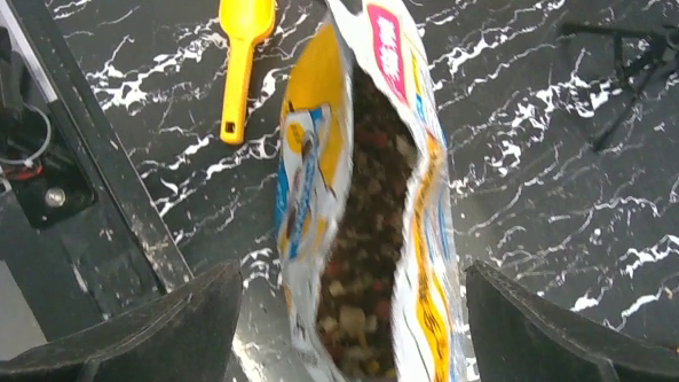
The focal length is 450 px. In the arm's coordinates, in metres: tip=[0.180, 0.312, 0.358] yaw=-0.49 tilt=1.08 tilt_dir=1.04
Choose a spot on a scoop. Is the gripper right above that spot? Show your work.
Scoop: pixel (244, 36)
Spot straight below the gripper: (329, 299)
Error right in the image: about -0.096 m
Error up in the image: about 0.274 m
Image right, in the arm's axes = (cos(yaw), sin(yaw)) = (cos(-0.49), sin(-0.49)) = (0.882, -0.471)
Image up, in the arm's axes = (-sin(yaw), cos(yaw)) = (0.471, 0.882)
Move = error right * image right + error up * image up = -0.096 * (0.882, -0.471) + 0.274 * (0.471, 0.882) = (0.044, 0.287) m
Goal = tip + move = (0.180, 0.312) + (0.044, 0.287) = (0.224, 0.599) m
Length of the move = sqrt(0.044^2 + 0.287^2) = 0.290 m
Lined up (within 0.02 m)? 0.290 >= 0.02, so no
